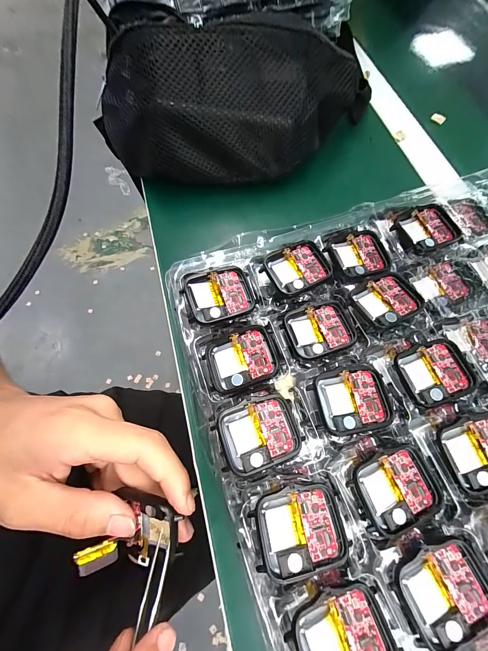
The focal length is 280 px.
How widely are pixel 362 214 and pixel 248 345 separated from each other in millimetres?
142

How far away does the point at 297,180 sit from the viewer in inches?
12.00

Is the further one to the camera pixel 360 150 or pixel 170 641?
pixel 360 150

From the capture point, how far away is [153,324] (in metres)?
1.027

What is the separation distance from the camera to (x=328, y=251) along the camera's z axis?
209 millimetres

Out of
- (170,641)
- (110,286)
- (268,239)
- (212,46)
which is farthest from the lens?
(110,286)

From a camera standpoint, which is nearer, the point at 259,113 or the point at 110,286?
the point at 259,113

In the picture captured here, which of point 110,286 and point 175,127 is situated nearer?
point 175,127

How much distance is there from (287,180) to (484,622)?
1.151 ft

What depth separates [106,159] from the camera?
1.217 metres

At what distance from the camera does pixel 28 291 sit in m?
1.054

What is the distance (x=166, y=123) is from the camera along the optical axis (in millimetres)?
256

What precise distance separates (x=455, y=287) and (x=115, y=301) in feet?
3.449

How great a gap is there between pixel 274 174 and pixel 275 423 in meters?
0.251

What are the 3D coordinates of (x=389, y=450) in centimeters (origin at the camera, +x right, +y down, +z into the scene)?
(8.3, 7.1, 15.2)

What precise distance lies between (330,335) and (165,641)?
0.179 metres

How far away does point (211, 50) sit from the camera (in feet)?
0.797

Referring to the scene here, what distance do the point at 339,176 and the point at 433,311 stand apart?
205 millimetres

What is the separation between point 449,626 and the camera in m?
0.120

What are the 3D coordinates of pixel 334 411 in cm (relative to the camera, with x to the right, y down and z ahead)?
(5.4, 5.1, 15.9)

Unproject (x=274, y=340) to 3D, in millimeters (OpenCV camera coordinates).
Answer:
(21, 10, 183)

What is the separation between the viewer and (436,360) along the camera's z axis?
173 millimetres

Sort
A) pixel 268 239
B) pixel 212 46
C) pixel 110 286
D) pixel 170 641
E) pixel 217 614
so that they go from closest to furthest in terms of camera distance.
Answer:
pixel 170 641 < pixel 268 239 < pixel 212 46 < pixel 217 614 < pixel 110 286
